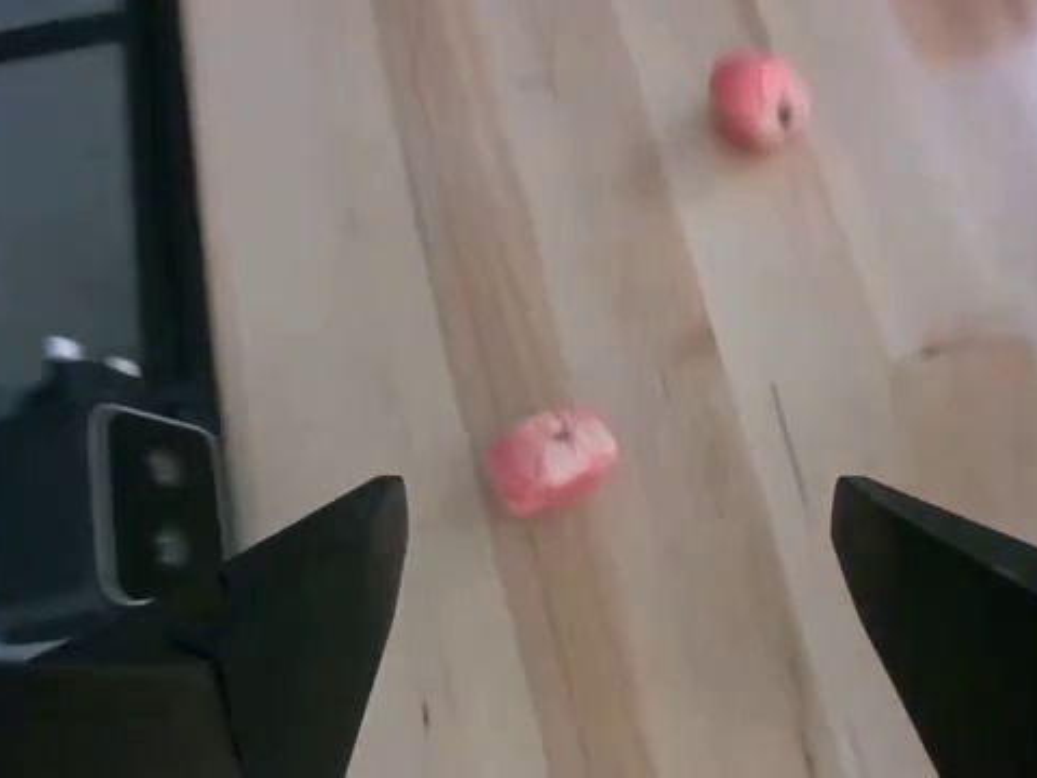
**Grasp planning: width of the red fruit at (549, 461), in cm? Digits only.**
3.2

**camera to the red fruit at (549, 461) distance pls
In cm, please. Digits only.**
17.4

